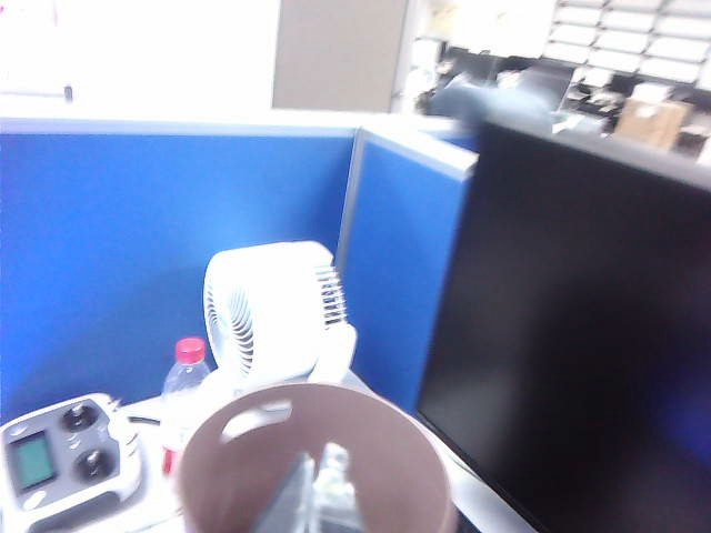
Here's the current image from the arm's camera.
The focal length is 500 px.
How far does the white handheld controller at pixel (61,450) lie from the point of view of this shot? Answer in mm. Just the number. 661
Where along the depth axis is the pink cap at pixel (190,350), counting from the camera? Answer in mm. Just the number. 619
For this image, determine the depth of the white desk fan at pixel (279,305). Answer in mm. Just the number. 668
